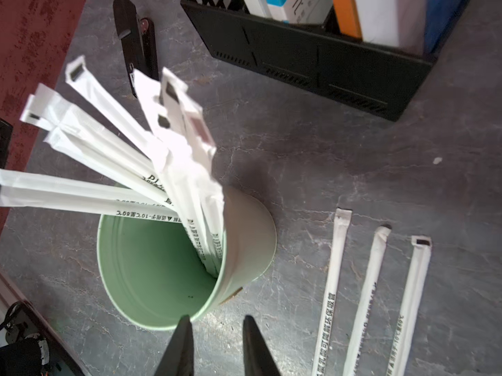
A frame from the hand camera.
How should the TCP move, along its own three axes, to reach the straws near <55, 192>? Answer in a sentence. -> Travel 10.4 centimeters left, 2.8 centimeters up and 6.7 centimeters forward.
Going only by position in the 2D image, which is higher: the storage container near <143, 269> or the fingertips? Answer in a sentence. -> In the 2D image, the storage container near <143, 269> appears higher than the fingertips.
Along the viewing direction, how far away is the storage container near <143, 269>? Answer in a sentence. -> I'd say 19.6 centimeters.
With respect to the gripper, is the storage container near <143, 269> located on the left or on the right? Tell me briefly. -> Should be left.
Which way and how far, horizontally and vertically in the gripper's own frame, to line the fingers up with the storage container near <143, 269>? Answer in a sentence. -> The sideways and vertical offset from the gripper's axis to the storage container near <143, 269> is 6.6 centimeters left and 4.8 centimeters down.
